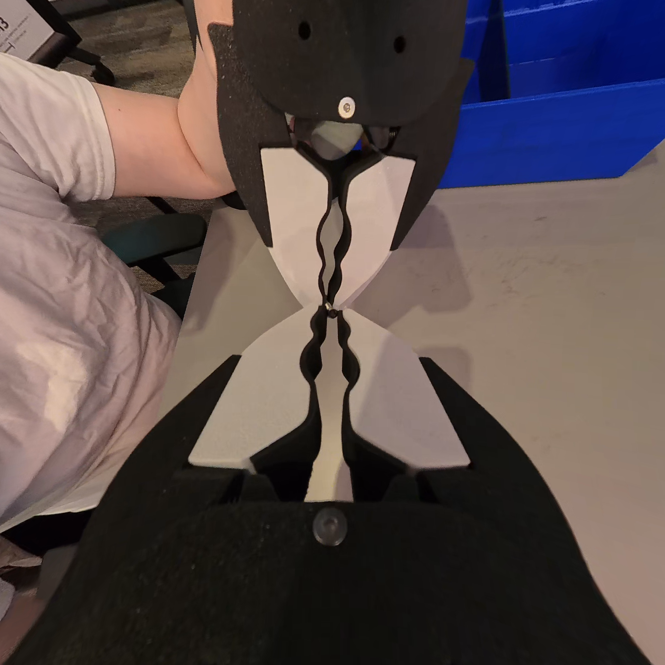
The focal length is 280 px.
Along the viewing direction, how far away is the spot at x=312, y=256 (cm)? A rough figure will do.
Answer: 14 centimeters
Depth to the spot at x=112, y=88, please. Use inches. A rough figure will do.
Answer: 11 inches
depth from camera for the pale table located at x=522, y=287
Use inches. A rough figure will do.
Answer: 11 inches
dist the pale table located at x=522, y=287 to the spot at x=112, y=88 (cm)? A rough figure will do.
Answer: 45 centimeters
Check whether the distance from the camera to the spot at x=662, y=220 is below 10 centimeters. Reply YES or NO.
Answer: NO
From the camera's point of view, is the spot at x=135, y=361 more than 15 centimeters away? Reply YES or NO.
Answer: YES
